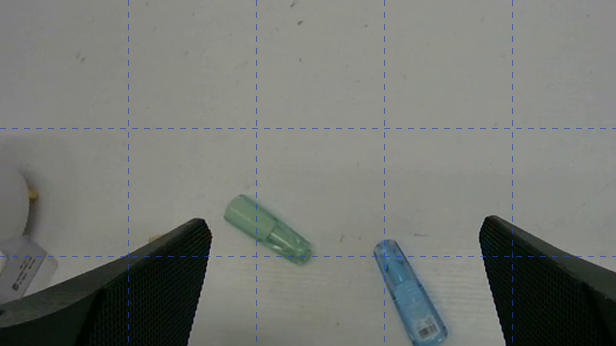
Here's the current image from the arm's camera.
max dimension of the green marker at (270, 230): 8.5 centimetres
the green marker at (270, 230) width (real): 2.4 centimetres
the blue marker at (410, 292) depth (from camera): 34.0 centimetres
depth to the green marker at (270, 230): 38.4 centimetres
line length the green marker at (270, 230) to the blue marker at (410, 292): 12.5 centimetres
